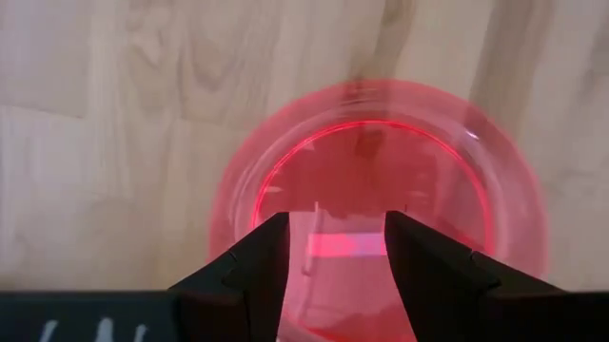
sideways offset the translucent pink round plastic plate at <382, 190> vs gripper
I need it in mm.
right 28 mm

camera to the translucent pink round plastic plate at <382, 190> distance pls
I need it in mm.
156 mm

